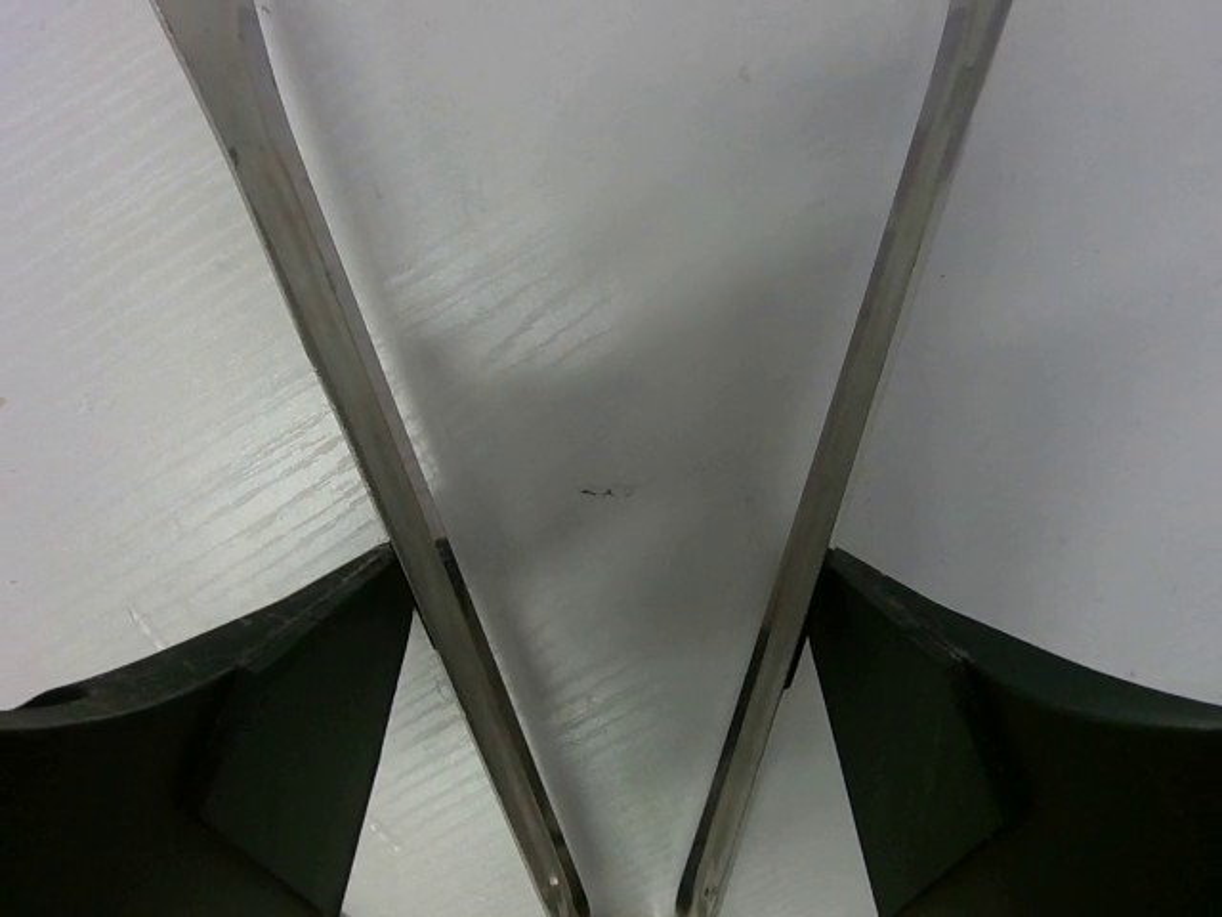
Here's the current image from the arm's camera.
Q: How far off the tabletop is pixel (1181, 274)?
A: Around 0.0 cm.
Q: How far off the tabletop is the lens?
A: Around 14.5 cm.
